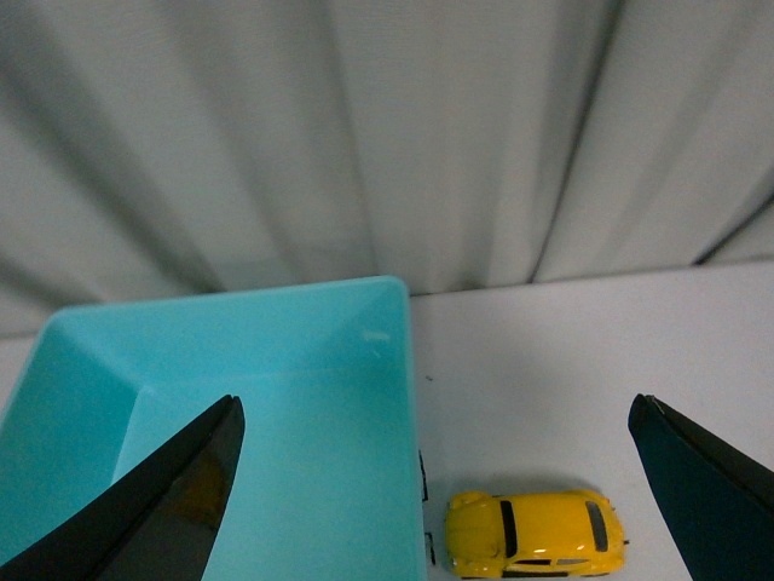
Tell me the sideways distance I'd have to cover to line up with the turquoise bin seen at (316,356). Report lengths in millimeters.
left by 61
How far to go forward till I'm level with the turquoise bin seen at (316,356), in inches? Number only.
8.4
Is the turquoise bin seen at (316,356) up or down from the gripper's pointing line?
down
